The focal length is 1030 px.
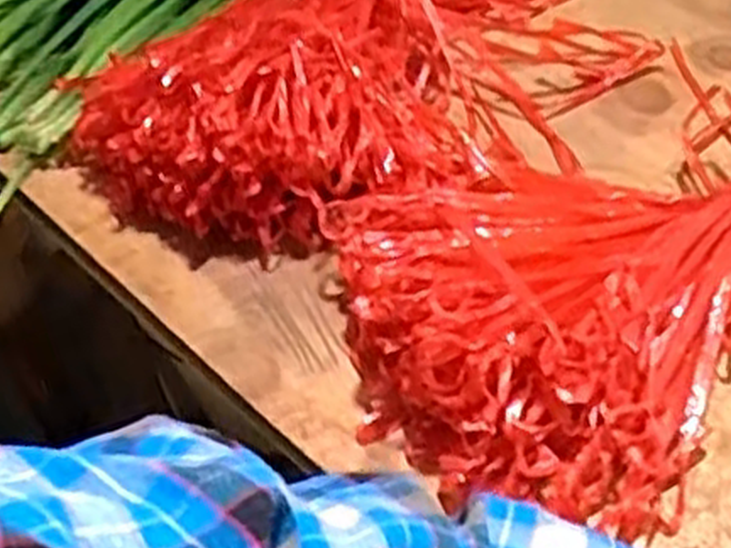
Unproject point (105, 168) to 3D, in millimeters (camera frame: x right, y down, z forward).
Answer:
(-142, -58, 567)

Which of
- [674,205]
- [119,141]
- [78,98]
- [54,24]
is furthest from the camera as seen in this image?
[54,24]

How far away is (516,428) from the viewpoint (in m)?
0.396

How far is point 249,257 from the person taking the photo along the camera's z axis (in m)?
0.515

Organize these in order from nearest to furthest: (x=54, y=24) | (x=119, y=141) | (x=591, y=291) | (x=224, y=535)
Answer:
(x=224, y=535) → (x=591, y=291) → (x=119, y=141) → (x=54, y=24)

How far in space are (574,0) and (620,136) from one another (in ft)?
0.444

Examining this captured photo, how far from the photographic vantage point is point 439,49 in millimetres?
581

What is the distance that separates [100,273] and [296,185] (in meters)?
0.116

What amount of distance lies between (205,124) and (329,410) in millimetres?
151

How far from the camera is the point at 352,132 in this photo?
0.485 m

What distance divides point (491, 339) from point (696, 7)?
0.372 meters

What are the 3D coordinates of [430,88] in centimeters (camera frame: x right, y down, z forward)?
(3.7, -10.5, 57.7)

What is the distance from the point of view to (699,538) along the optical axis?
15.41 inches

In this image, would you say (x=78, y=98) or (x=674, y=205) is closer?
(x=674, y=205)

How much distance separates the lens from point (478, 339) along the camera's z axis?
396mm

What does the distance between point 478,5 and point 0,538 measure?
1.678 feet

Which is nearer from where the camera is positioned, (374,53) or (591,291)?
(591,291)

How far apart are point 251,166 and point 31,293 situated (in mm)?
626

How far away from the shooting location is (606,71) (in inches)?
23.30

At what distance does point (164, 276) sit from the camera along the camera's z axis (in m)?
0.512

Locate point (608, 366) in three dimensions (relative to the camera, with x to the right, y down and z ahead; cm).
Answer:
(9.6, 3.6, 40.5)

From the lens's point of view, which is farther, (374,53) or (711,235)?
(374,53)

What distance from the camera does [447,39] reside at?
58.3 cm
